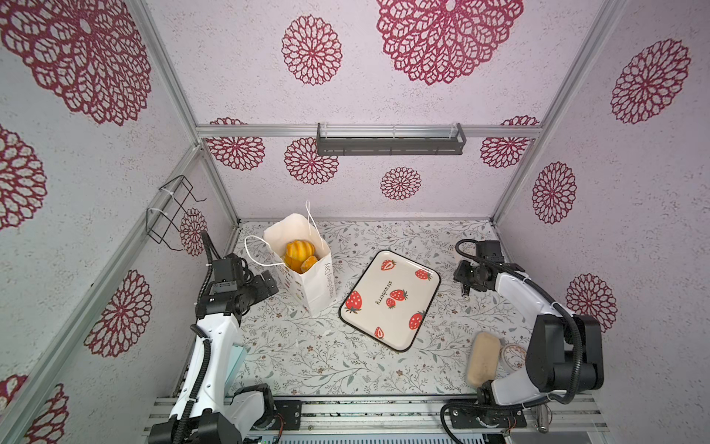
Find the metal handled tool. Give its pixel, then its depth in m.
(544, 420), 0.733 m
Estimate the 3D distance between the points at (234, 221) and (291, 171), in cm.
38.6
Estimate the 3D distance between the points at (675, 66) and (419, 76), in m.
0.560
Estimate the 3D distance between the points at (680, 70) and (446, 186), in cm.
66.4
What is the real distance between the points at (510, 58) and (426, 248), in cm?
67.4
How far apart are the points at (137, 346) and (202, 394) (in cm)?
45.6
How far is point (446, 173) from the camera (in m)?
1.106
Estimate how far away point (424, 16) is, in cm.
72.2
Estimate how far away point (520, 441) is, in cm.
73.0
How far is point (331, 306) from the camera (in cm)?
97.2
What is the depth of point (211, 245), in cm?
68.2
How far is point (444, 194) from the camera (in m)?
1.191
